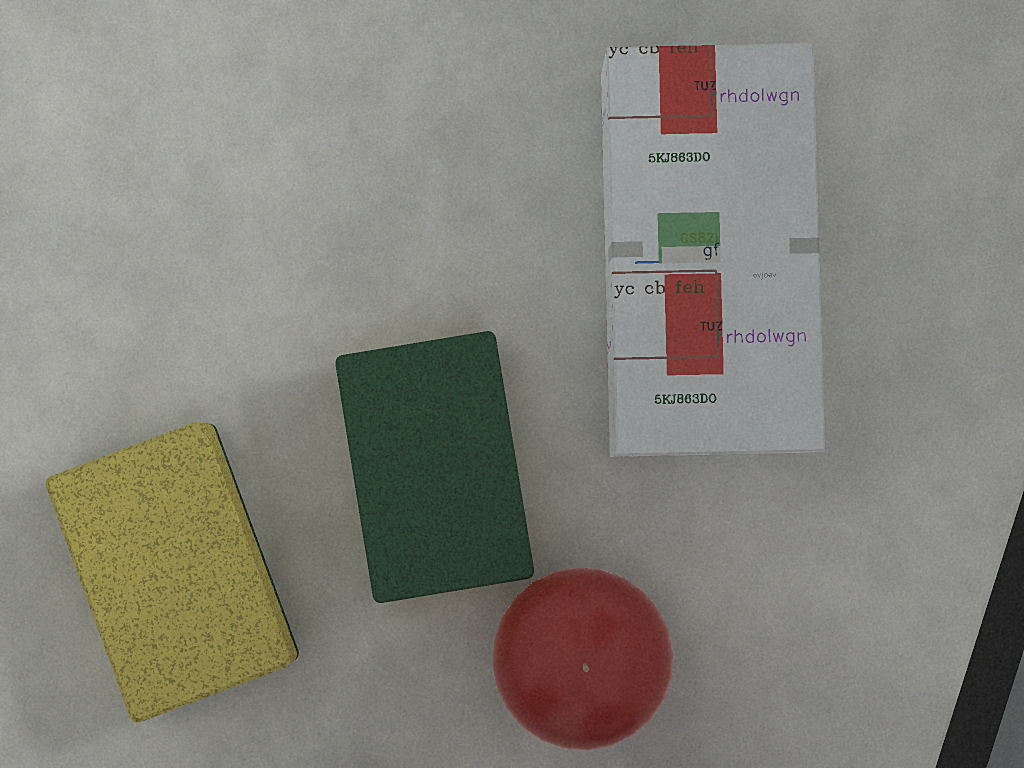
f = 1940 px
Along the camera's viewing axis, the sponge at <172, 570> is 82.2 cm out.
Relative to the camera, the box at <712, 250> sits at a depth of 80.3 cm.
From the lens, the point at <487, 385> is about 82.6 cm away.
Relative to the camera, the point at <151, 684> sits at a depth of 81.9 cm.
